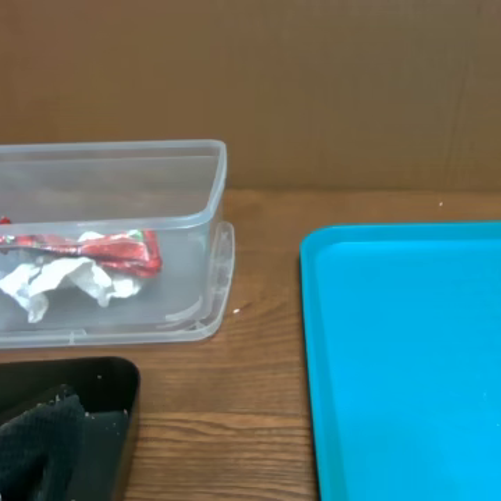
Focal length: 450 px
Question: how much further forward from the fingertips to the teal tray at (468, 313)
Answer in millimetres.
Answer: 251 millimetres

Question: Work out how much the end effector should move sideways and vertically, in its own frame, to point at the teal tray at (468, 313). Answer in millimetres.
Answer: right by 142 millimetres, down by 144 millimetres

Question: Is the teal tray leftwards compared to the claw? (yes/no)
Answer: no

